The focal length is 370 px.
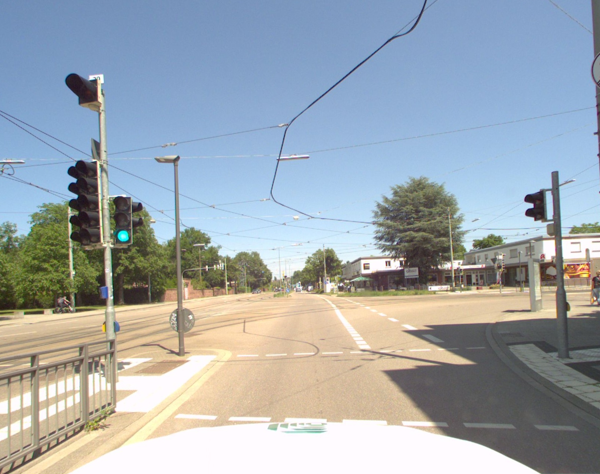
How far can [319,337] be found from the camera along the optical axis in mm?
10540

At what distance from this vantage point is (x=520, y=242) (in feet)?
187

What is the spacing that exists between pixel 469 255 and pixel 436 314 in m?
64.7

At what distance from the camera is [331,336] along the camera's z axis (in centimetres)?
1073

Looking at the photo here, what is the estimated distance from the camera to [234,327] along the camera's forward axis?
14.3 m

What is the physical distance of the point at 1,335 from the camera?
14.7 m

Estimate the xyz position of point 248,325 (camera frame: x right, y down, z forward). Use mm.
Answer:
(-2118, 3643, 14784)

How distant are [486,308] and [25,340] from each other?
2095cm

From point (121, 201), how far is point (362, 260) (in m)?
68.8

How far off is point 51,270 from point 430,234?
47401 millimetres

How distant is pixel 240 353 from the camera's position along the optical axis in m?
8.36

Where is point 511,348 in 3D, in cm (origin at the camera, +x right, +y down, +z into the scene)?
(463, 242, 787)

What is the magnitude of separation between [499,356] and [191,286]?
219 ft

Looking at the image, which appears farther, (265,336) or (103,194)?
(265,336)

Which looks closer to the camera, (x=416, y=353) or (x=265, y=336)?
(x=416, y=353)

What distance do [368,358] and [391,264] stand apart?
67896 mm

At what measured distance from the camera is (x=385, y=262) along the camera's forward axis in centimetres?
7317

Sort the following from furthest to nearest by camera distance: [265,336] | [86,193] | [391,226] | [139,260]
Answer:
[391,226] > [139,260] > [265,336] > [86,193]

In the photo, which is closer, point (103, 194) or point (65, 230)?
point (103, 194)

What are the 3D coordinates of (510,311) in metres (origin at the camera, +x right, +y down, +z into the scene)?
(9.55, 3.40, 16.57)

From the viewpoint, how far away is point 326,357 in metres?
7.71

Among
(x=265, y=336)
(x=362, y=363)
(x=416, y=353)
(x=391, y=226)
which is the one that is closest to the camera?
(x=362, y=363)

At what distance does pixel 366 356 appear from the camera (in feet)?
25.1
